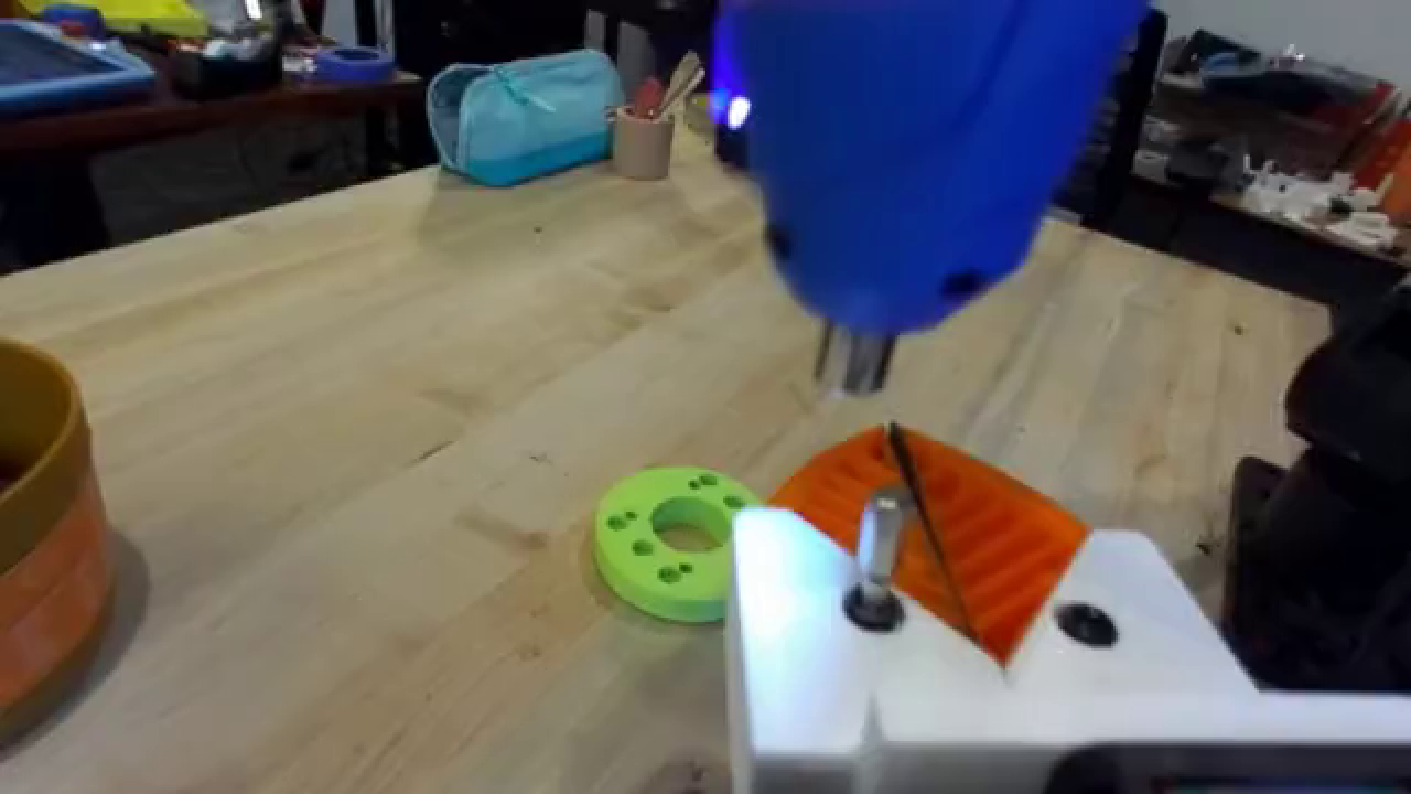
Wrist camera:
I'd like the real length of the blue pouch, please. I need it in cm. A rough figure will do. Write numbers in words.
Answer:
nineteen centimetres
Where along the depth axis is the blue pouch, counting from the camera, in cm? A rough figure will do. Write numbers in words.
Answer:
seventy-three centimetres
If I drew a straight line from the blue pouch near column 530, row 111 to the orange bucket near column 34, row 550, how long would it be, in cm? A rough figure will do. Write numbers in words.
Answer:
fifty-seven centimetres
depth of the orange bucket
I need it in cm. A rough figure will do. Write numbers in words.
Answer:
twenty-six centimetres
